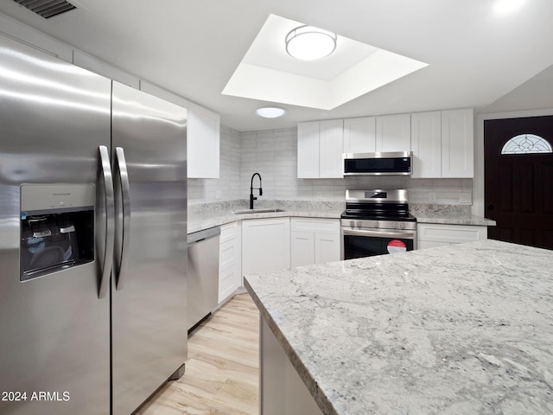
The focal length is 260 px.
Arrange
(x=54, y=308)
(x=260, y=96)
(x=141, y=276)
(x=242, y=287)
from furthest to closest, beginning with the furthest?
(x=242, y=287)
(x=260, y=96)
(x=141, y=276)
(x=54, y=308)

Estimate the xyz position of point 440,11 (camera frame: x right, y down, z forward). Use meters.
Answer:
(0.84, -1.01, 1.35)

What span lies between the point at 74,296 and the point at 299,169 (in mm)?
2884

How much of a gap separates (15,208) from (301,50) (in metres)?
2.00

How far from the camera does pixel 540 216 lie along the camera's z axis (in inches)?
120

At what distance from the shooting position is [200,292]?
7.43 feet

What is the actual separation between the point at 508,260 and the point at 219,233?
210 cm

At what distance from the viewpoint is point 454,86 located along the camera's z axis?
2322 mm

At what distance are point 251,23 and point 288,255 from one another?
2496 mm

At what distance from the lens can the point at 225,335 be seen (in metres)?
2.26

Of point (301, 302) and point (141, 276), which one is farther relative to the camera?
point (141, 276)

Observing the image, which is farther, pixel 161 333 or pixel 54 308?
pixel 161 333

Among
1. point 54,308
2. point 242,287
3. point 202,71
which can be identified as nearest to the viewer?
point 54,308

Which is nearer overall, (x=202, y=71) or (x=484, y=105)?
(x=202, y=71)

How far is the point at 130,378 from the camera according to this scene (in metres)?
1.38

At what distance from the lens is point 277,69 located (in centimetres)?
273

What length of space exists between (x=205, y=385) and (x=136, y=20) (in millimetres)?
2190

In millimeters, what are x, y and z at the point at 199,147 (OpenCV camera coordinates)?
(-796, -618, 2711)

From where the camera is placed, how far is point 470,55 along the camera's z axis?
5.85 ft

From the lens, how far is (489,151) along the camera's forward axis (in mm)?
3242

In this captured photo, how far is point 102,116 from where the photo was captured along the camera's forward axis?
1200mm

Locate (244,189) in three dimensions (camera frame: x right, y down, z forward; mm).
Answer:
(-516, -282, 4195)

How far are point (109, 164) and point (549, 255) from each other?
203 centimetres
